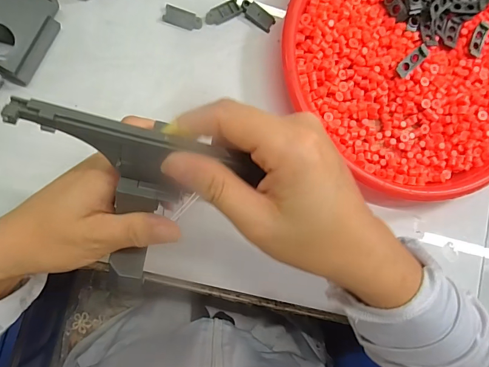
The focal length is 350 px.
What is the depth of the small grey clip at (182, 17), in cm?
32.8
